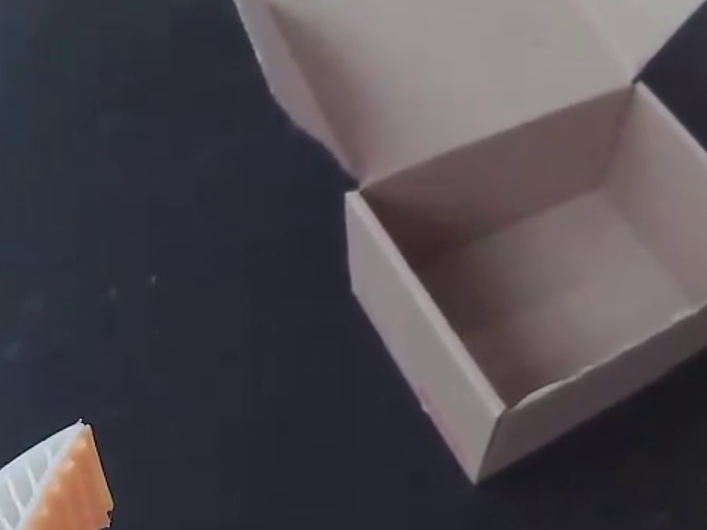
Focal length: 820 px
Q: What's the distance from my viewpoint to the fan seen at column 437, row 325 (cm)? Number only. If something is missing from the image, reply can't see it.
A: can't see it
Q: Range to the box seen at column 421, row 373 (cm)? Number only. If something is missing from the image, reply can't see it.
A: 38.9
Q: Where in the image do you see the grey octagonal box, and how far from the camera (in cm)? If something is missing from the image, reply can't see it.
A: can't see it
Q: Assess if pixel column 180, row 232 is at a larger distance from the camera than pixel column 308, row 2. Return a boolean.
A: true
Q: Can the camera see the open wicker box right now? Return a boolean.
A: false
Q: I want to know how far pixel column 174, row 441 is from the camera. In cm, please. Number only.
A: 40.2
